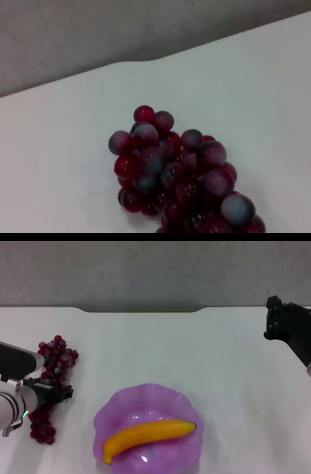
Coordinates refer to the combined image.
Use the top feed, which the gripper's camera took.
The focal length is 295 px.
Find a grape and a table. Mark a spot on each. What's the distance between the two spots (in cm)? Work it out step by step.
Grape: at (175, 177), depth ≈ 18.8 cm
Table: at (73, 146), depth ≈ 28.9 cm
Difference across the image ≈ 9.2 cm
Depth difference = 28.9 − 18.8 = 10.1 cm
Total distance = √(difference across the image² + depth difference²) = √(9.2² + 10.1²) = 13.7 cm
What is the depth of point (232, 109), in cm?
29.2
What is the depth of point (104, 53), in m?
0.391
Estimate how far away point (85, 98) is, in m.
0.342
